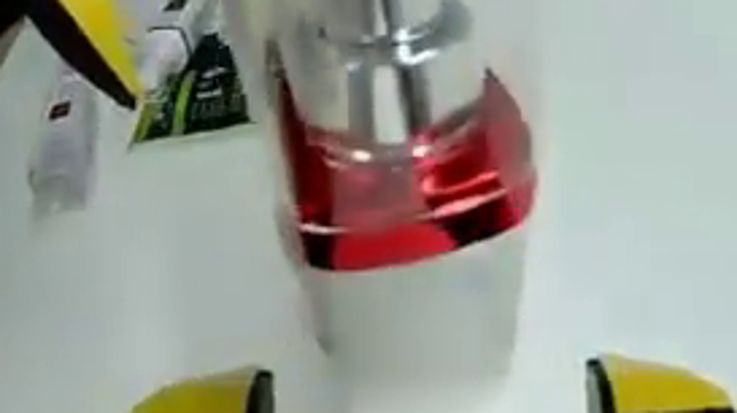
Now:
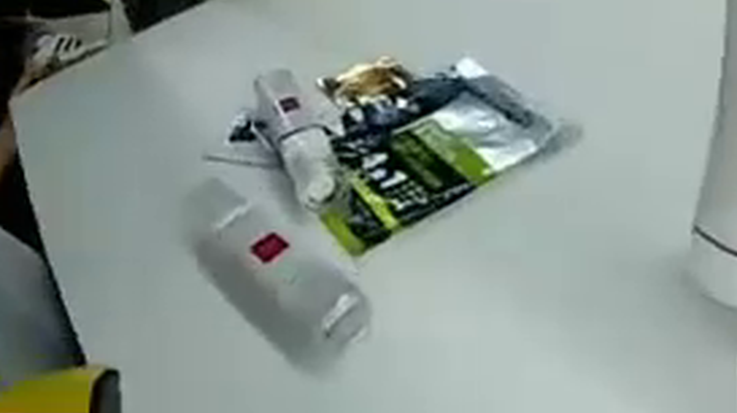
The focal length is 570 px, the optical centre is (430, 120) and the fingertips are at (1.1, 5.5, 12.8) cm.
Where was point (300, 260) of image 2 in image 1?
[64, 126]
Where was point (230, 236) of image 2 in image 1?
[53, 96]
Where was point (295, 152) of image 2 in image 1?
[146, 45]
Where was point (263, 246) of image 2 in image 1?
[57, 109]
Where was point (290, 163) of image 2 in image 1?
[142, 53]
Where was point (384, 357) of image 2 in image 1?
[87, 229]
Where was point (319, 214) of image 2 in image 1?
[144, 103]
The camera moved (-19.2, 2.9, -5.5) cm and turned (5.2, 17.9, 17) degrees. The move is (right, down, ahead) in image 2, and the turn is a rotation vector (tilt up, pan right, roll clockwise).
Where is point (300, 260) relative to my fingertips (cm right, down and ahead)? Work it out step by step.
Same point in image 1: (64, 126)
Lens distortion: too large to triangulate
Depth by eye: about 23.7 cm
Right of the camera: about -5.6 cm
Down from the camera: about 6.1 cm
Offset = (right, down, depth) - fingertips = (-5.6, 6.1, 23.7) - (1.1, 5.5, 12.8) = (-6.7, 0.6, 10.9) cm
Between the fingers? no
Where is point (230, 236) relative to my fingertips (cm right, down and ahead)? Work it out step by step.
Same point in image 1: (53, 96)
Lens distortion: too large to triangulate
Depth by eye: about 25.5 cm
Right of the camera: about -9.5 cm
Down from the camera: about 5.5 cm
Offset = (right, down, depth) - fingertips = (-9.5, 5.5, 25.5) - (1.1, 5.5, 12.8) = (-10.6, 0.0, 12.7) cm
Between the fingers? no
